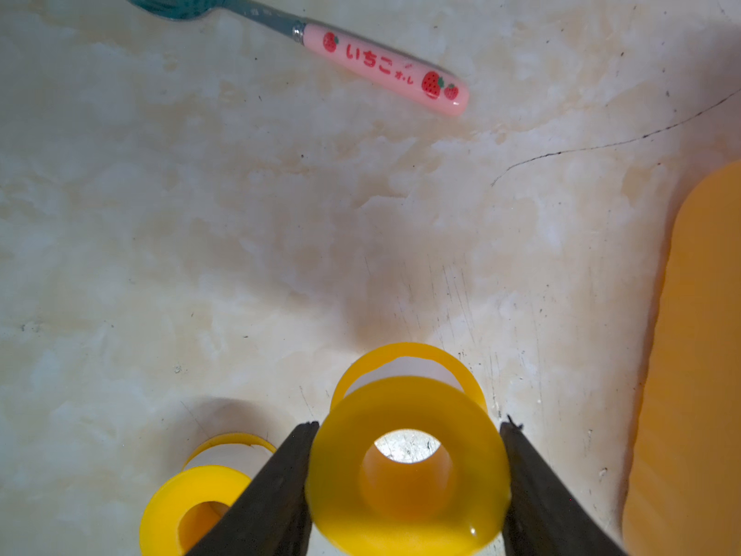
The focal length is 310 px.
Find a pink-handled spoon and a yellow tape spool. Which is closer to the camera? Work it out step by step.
Pink-handled spoon: at (403, 74), depth ≈ 14.2 cm
Yellow tape spool: at (384, 506), depth ≈ 8.1 cm
Comparison: 8.1 < 14.2
Closer to the camera: yellow tape spool
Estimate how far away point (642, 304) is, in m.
0.166
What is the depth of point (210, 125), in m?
0.146
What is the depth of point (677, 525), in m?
0.129
